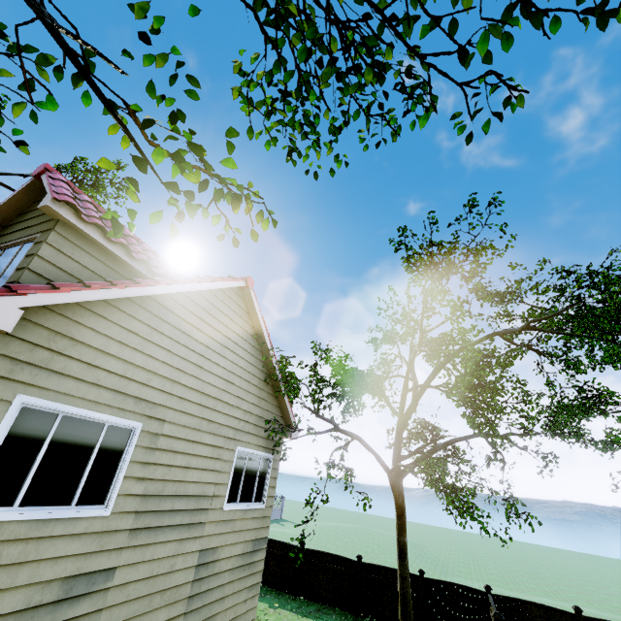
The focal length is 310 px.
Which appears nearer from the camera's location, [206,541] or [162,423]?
[162,423]

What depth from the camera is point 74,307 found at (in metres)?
4.68

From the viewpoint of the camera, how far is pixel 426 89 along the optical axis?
4.38m

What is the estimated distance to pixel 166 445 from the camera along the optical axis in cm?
600

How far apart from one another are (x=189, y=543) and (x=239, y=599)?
2.71 meters

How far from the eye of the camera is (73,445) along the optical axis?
4582 millimetres

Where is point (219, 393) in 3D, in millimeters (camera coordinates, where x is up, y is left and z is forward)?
(-2006, 2194, 7508)

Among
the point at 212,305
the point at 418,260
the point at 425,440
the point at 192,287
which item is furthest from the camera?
the point at 425,440

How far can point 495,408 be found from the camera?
11094mm

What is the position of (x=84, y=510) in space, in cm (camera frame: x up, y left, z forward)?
(-298, 335, 462)

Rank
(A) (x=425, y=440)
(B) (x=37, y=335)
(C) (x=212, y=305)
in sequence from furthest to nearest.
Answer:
(A) (x=425, y=440) > (C) (x=212, y=305) > (B) (x=37, y=335)

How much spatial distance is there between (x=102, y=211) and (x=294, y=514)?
52.6 meters

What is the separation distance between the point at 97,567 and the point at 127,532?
0.54 metres

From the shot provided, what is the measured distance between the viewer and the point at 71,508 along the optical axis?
447 centimetres

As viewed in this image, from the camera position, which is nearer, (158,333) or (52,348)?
(52,348)

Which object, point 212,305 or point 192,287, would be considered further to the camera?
point 212,305

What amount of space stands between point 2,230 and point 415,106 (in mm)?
7799

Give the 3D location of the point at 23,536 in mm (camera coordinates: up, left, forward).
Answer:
(-2862, 3638, 3939)

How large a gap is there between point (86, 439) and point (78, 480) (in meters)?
0.58

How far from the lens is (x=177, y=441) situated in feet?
20.5

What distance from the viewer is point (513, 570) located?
29766 mm

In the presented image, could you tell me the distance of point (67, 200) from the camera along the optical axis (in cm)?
488

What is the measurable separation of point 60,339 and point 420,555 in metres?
36.4
